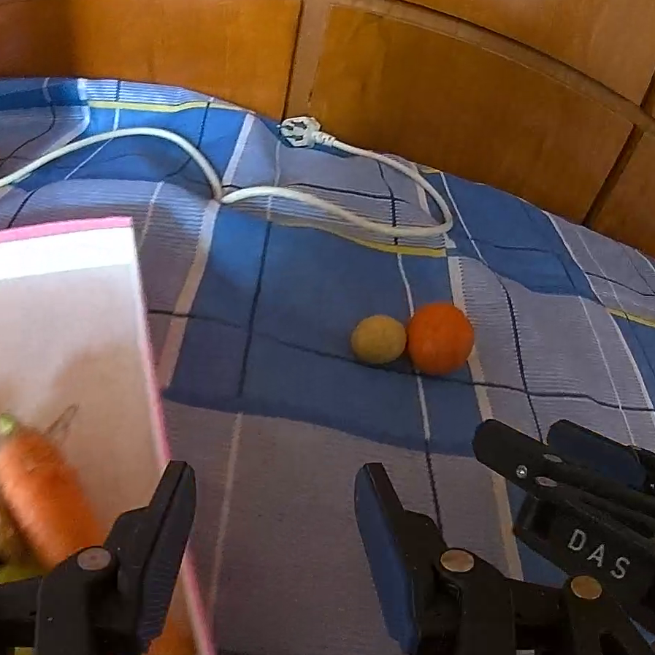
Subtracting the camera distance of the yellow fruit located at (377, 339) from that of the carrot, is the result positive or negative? negative
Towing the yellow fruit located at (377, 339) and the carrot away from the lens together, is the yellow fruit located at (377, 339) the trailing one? no
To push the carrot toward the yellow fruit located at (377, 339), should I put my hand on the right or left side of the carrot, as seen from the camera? left
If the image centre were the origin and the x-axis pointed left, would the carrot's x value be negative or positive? positive
